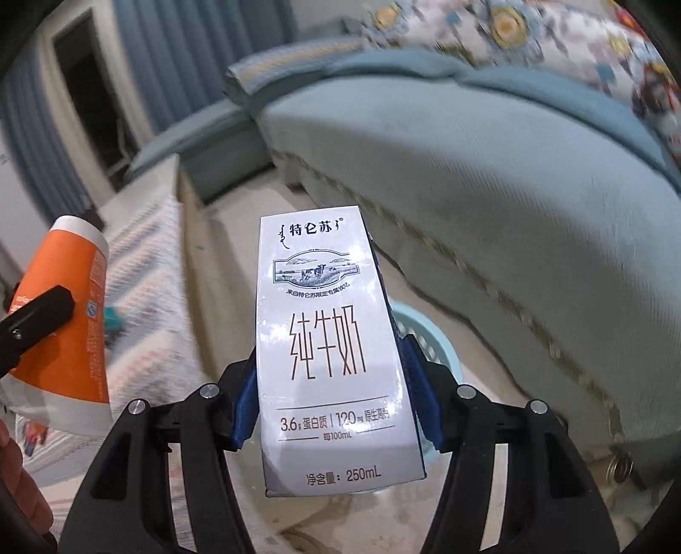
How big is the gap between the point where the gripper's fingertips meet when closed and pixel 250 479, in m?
0.14

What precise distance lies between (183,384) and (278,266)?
6.52 inches

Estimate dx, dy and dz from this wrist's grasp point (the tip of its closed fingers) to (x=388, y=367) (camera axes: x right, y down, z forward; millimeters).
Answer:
(16, -4, -39)

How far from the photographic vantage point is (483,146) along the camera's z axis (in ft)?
1.05

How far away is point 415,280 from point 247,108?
1.09m

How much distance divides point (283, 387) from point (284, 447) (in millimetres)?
22

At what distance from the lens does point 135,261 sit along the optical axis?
13.44 inches

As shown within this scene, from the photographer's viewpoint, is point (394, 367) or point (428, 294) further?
point (428, 294)

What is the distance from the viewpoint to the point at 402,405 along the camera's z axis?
81 millimetres

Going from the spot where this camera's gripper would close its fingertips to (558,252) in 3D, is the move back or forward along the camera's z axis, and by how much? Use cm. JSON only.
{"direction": "forward", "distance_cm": 12.0}

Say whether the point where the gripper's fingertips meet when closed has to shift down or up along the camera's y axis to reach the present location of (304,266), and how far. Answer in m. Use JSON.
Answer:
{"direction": "up", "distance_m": 0.041}

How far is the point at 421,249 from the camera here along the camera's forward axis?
548 millimetres

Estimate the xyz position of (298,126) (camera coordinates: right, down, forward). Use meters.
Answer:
(-0.129, -0.461, 0.707)

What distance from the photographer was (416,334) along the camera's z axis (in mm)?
362

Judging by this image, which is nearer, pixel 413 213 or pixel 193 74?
pixel 413 213

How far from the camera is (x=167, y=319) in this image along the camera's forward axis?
0.783 ft

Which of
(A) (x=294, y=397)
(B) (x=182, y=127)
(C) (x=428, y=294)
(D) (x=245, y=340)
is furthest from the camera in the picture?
(B) (x=182, y=127)

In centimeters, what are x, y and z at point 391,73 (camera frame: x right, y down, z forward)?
(17.5, -68.9, 67.9)

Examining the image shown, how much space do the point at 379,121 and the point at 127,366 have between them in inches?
22.92

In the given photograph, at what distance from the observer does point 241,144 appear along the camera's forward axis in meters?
1.15

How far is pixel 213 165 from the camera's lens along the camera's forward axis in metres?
1.13

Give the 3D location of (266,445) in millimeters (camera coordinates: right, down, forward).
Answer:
(-25, 58, 75)

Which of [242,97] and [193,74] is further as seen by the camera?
[193,74]

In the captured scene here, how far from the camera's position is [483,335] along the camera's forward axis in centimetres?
49.9

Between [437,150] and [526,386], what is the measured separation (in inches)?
19.83

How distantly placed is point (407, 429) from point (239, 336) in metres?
0.53

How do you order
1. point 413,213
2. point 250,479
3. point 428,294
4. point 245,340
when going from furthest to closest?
point 428,294 → point 245,340 → point 413,213 → point 250,479
